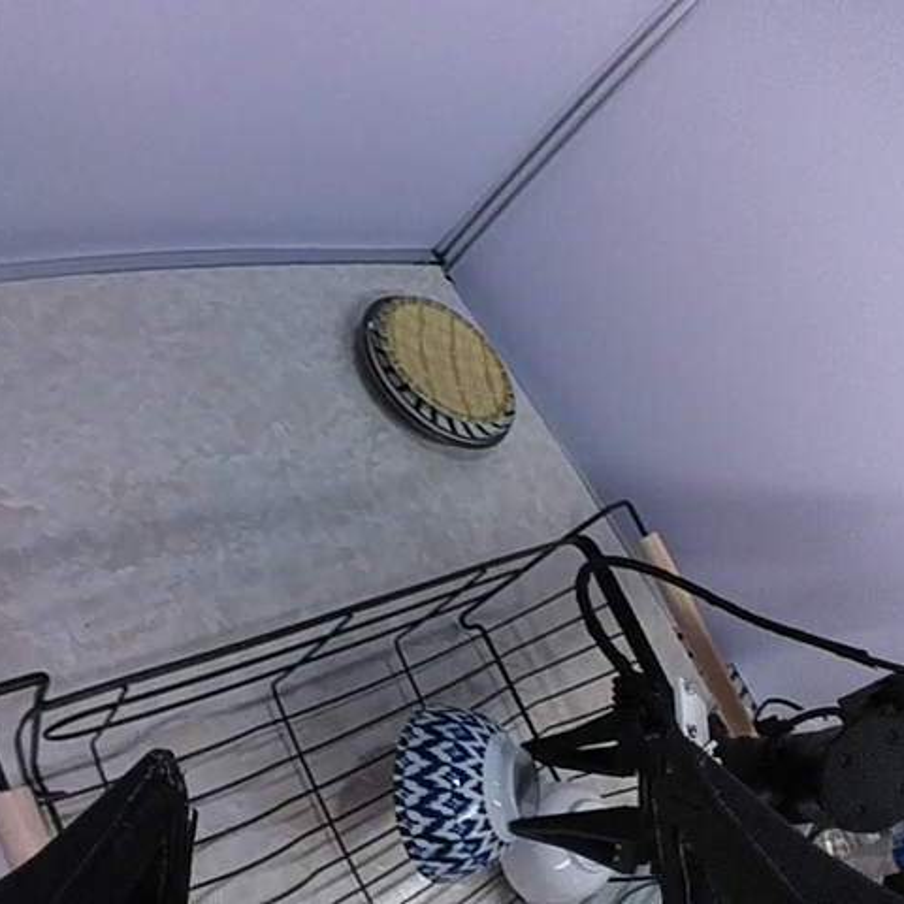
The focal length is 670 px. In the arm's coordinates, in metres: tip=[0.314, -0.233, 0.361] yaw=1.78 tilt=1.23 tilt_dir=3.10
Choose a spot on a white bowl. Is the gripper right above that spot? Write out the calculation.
White bowl: pixel (547, 874)
Spot straight below the gripper: (89, 855)
Offset right in the image: about 0.315 m
Offset up in the image: about 0.008 m (measured in the arm's xy plane; from this camera angle, the point appears below the landing spot)
Image right, in the arm's axes = (cos(yaw), sin(yaw)) = (cos(1.78), sin(1.78)) = (-0.208, 0.978)
Image up, in the arm's axes = (-sin(yaw), cos(yaw)) = (-0.978, -0.208)
Move = offset right * image right + offset up * image up = 0.315 * (-0.208, 0.978) + 0.008 * (-0.978, -0.208) = (-0.073, 0.306) m
Goal = tip + move = (0.314, -0.233) + (-0.073, 0.306) = (0.241, 0.073) m
Length of the move = sqrt((-0.073)^2 + 0.306^2) = 0.315 m
Lined up (within 0.02 m)? 0.315 >= 0.02, so no
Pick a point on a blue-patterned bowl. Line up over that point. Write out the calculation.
Blue-patterned bowl: pixel (462, 776)
Spot straight below the gripper: (89, 855)
Offset right in the image: about 0.173 m
Offset up in the image: about 0.059 m
Image right, in the arm's axes = (cos(yaw), sin(yaw)) = (cos(1.78), sin(1.78)) = (-0.208, 0.978)
Image up, in the arm's axes = (-sin(yaw), cos(yaw)) = (-0.978, -0.208)
Move = offset right * image right + offset up * image up = 0.173 * (-0.208, 0.978) + 0.059 * (-0.978, -0.208) = (-0.094, 0.157) m
Goal = tip + move = (0.314, -0.233) + (-0.094, 0.157) = (0.220, -0.076) m
Length of the move = sqrt((-0.094)^2 + 0.157^2) = 0.183 m
Lined up already (within 0.02 m)? 0.183 >= 0.02, so no
